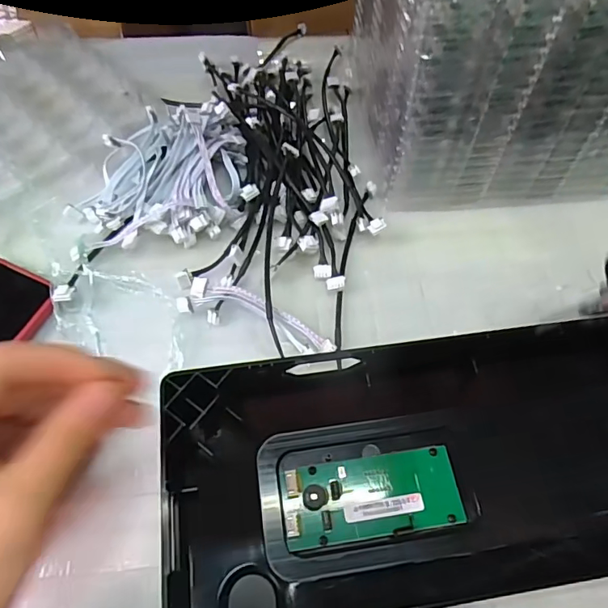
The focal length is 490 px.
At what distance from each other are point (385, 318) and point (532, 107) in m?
0.199

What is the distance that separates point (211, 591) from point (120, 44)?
0.501m

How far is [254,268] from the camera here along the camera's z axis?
38.1 cm

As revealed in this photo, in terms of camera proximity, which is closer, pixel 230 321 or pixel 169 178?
pixel 230 321

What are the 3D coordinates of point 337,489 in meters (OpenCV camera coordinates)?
(0.021, 0.115, 0.304)

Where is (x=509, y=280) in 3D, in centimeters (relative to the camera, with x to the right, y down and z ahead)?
(16.2, -1.9, 38.7)

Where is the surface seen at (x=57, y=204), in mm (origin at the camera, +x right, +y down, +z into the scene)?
(-204, -83, 406)

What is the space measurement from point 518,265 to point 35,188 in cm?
40.1

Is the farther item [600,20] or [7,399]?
[600,20]

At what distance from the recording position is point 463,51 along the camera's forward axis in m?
0.325

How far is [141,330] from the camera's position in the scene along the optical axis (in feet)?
1.168

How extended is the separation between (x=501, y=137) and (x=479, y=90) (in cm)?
4.9

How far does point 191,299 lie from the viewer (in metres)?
0.358

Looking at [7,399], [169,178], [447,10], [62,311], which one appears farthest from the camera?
[169,178]

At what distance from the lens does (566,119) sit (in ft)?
1.221

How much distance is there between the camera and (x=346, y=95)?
49.4cm

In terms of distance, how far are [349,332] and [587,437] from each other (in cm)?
17.5

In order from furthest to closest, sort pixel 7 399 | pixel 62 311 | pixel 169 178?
pixel 169 178
pixel 62 311
pixel 7 399

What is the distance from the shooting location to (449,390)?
35.2 centimetres

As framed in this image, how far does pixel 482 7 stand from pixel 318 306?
0.225 m

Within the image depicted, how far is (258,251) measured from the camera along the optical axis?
0.384 m

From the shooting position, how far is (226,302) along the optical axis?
14.40 inches

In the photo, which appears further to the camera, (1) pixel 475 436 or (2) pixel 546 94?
(2) pixel 546 94
